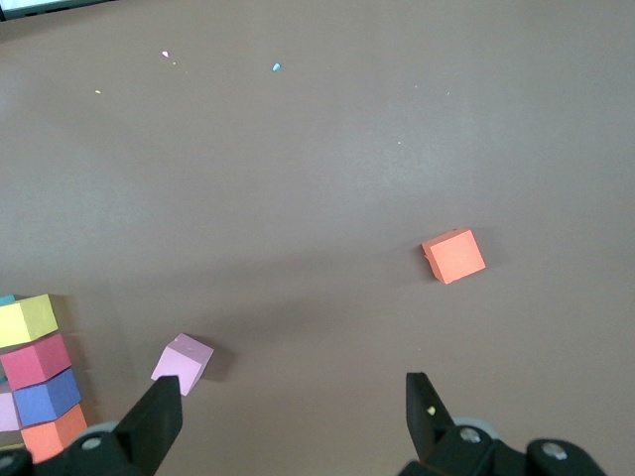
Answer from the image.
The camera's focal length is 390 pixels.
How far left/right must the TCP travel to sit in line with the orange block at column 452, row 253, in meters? Just about 0.20 m right.
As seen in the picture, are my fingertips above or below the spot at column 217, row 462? The fingertips appear above the spot at column 217, row 462 in the picture.
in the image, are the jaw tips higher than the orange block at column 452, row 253 No.
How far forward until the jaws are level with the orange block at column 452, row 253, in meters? 0.38 m or so.
